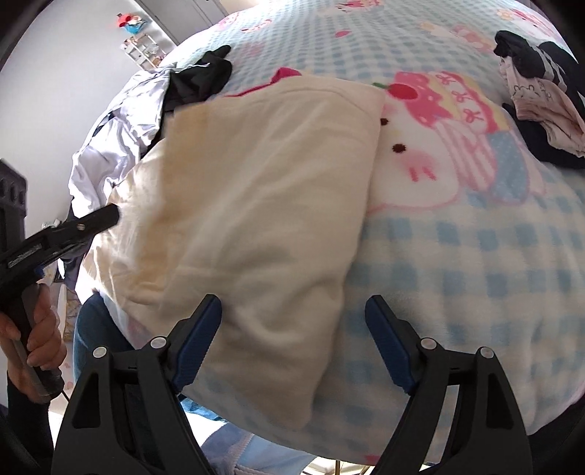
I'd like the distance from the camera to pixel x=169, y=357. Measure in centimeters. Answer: 6.7 centimeters.
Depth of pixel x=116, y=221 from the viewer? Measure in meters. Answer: Approximately 0.163 meters.
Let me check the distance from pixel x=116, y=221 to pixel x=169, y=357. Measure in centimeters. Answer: Just about 16.1 centimeters.
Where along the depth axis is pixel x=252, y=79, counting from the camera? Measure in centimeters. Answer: The depth is 31.4 centimeters.
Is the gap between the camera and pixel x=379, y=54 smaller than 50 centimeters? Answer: yes
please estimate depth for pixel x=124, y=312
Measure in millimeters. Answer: The depth is 196 millimeters.
